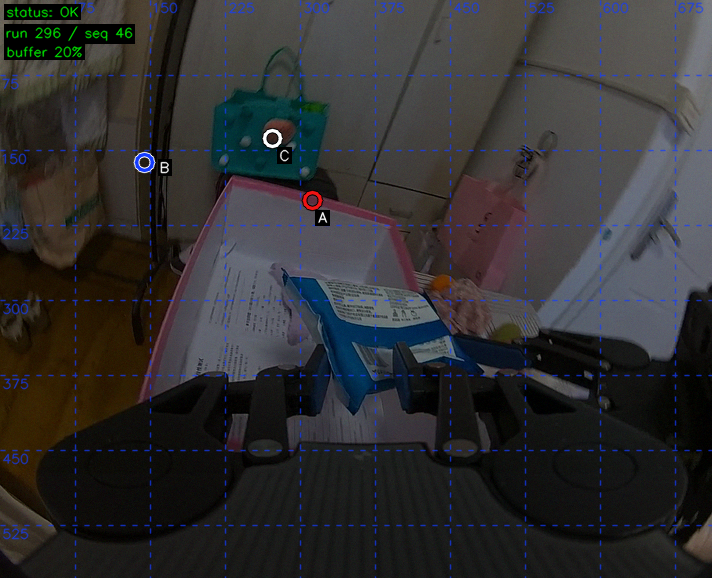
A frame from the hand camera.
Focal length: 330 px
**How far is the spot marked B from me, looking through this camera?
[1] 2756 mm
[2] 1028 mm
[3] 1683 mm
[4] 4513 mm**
2

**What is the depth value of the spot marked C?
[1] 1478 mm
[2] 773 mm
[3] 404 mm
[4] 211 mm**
2

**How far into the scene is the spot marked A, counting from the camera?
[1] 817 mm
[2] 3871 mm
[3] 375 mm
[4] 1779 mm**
3

